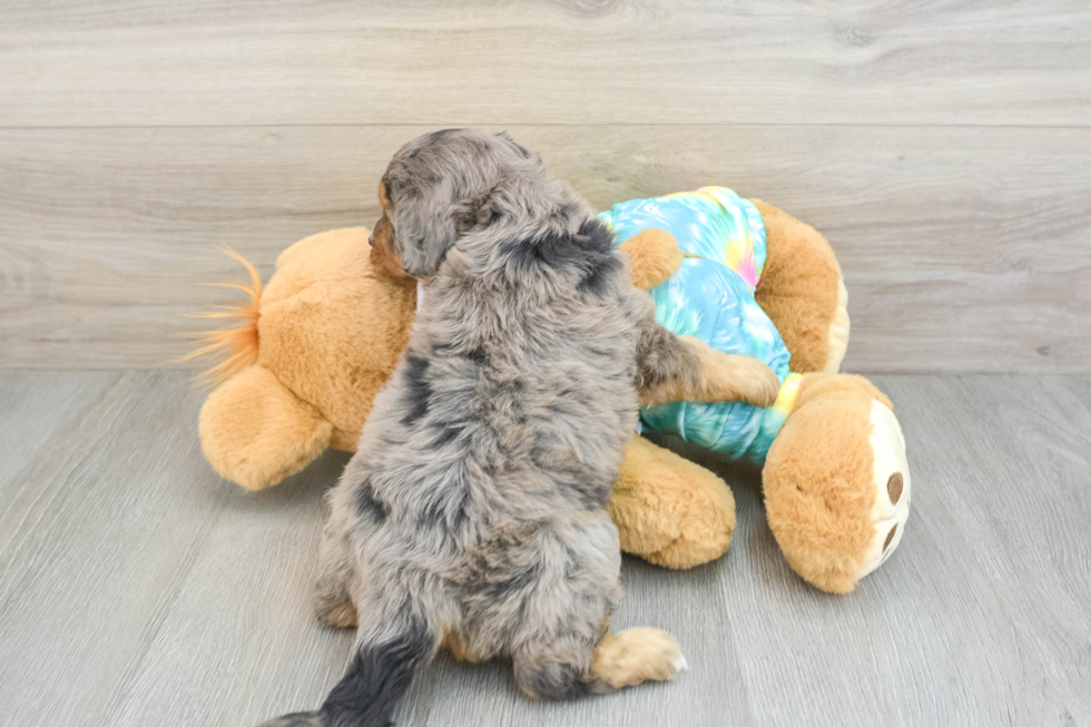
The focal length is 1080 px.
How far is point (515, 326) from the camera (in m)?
0.50
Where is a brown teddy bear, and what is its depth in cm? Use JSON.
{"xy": [655, 489], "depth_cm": 56.1}
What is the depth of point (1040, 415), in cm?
69.2
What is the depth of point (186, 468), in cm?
66.5
